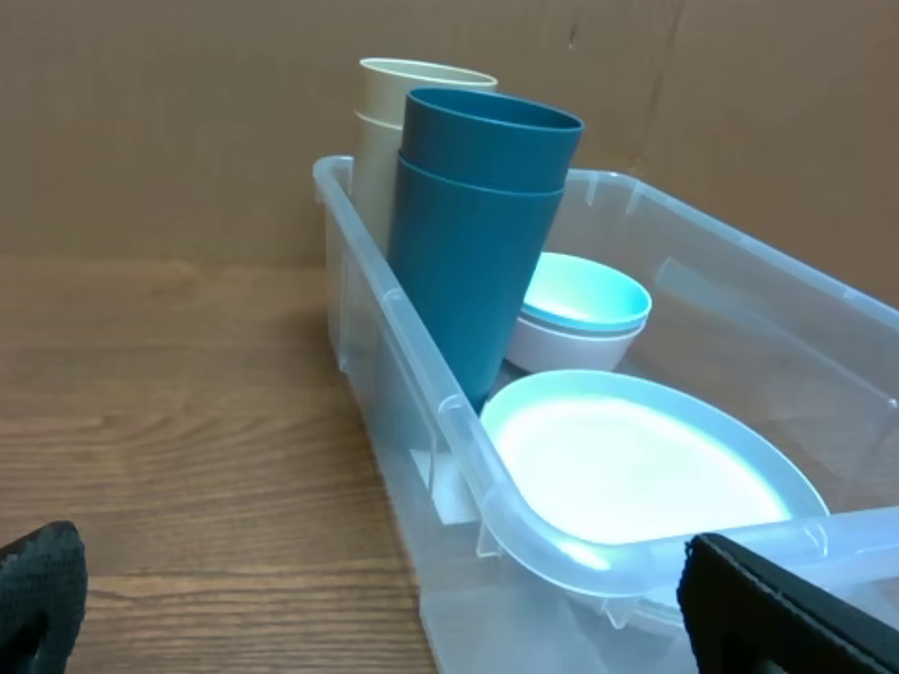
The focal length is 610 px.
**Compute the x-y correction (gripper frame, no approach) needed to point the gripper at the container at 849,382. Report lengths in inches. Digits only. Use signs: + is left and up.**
-10.2, -3.9

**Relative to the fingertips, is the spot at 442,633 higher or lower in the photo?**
lower

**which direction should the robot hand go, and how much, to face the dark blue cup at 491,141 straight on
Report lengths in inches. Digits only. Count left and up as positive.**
-1.8, +1.3

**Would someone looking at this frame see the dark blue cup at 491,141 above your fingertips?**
yes

